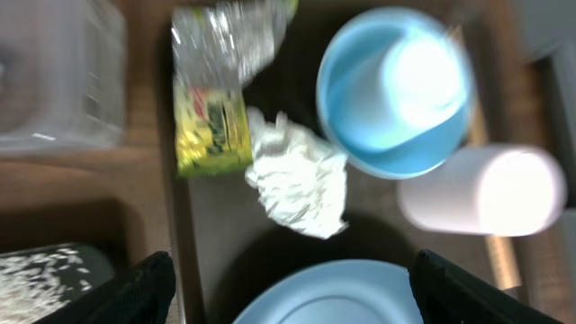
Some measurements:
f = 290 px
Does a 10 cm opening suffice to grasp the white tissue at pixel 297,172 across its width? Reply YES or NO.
YES.

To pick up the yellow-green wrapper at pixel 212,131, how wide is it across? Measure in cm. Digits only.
5.3

